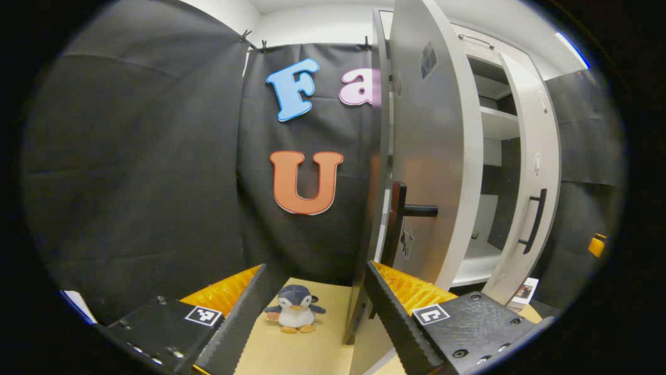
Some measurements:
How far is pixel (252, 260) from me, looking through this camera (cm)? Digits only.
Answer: 89.0
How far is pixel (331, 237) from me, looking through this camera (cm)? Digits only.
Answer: 85.1
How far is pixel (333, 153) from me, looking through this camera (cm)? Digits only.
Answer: 81.5
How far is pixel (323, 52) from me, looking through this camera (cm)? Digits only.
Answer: 82.3
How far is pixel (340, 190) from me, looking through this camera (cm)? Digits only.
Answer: 82.8
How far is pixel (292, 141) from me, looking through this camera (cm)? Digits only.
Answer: 83.7
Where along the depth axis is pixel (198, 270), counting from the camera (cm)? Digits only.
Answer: 61.5
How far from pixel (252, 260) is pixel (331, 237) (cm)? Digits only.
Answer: 42.7
